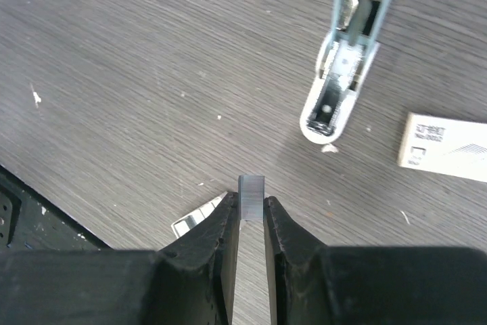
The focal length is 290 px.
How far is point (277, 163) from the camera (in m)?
0.21
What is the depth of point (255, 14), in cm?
19.0
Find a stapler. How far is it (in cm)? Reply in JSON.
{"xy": [349, 49], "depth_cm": 15.4}
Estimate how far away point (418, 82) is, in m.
0.17
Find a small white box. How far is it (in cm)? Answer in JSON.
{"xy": [470, 150], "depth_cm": 15.1}
